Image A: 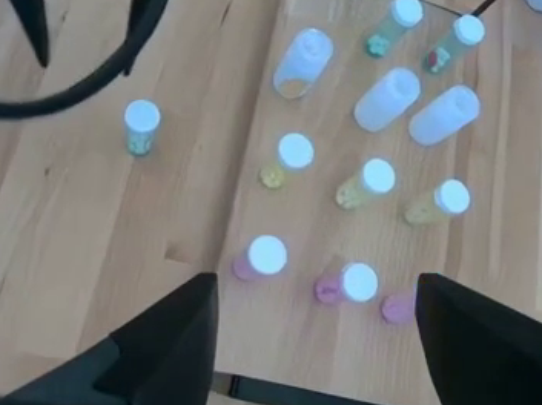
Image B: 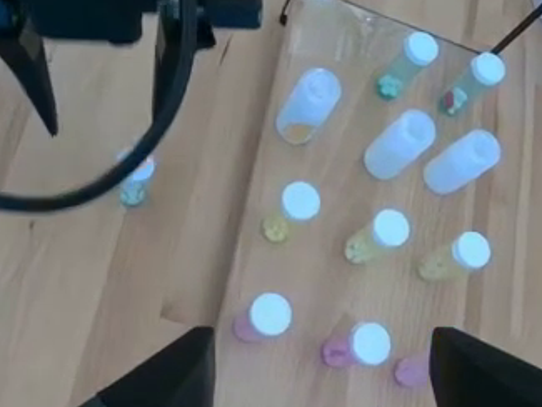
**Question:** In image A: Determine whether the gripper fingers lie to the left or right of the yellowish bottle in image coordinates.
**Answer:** Left.

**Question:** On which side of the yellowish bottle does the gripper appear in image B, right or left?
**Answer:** Left.

